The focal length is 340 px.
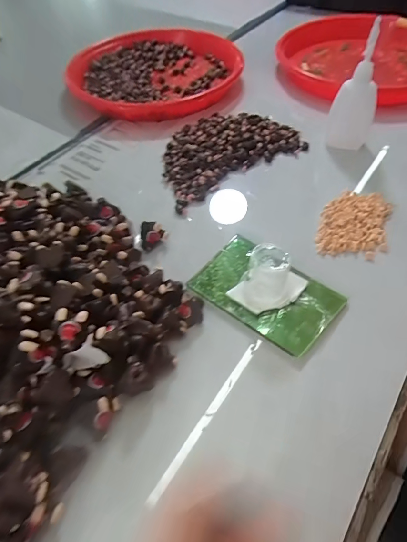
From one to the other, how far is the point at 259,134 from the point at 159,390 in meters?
0.288

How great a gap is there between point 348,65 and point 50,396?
601mm

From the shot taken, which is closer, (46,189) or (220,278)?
(220,278)

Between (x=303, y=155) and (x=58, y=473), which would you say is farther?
(x=303, y=155)

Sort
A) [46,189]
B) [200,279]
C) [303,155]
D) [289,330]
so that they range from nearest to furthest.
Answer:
[289,330] → [200,279] → [46,189] → [303,155]

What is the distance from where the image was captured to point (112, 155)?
382mm

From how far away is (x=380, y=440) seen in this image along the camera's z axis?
0.671ft

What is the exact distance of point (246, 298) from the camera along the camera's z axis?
0.256 meters

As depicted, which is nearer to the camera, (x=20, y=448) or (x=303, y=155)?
(x=20, y=448)

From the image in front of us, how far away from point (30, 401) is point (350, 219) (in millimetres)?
277

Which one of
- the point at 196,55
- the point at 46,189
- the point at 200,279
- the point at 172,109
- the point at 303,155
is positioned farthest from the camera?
the point at 196,55

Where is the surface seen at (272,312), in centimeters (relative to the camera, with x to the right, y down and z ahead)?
(5.1, 3.1, 24.9)

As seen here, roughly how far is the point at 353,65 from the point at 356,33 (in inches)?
3.81

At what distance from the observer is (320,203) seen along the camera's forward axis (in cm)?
37.6

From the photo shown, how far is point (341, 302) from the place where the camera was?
256 millimetres

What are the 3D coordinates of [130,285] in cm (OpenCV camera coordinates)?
(-5.6, 1.1, 25.9)

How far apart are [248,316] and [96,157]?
259mm

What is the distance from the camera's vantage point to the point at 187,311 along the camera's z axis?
24.6 centimetres

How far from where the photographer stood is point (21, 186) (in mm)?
332

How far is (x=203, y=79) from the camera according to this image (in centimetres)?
46.3

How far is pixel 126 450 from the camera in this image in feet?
0.676

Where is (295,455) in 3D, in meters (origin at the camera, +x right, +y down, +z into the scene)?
(0.055, 0.111, 0.204)
